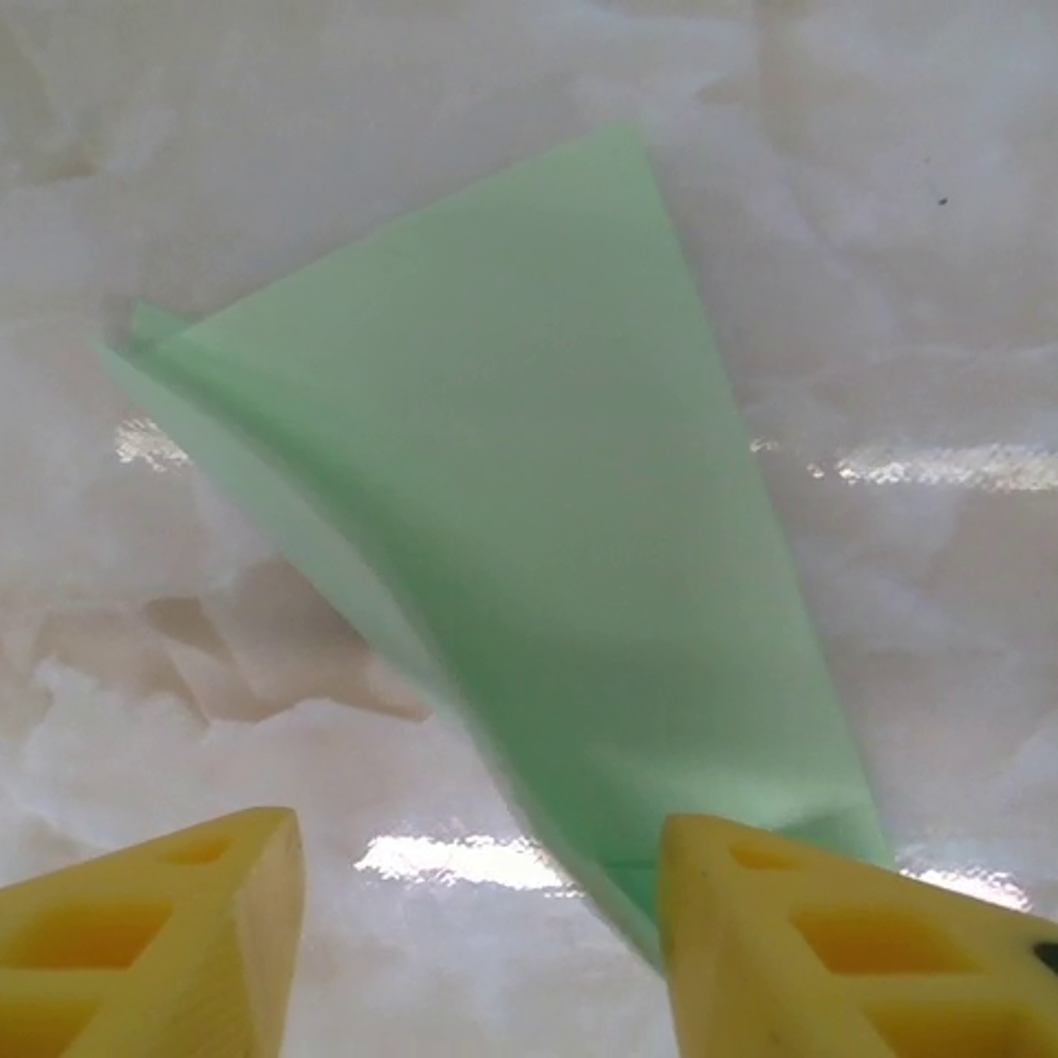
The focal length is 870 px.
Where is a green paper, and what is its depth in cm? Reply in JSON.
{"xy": [472, 417], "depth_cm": 12.2}
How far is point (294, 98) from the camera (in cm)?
12.0
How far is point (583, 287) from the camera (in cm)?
11.8
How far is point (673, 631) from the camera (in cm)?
12.3
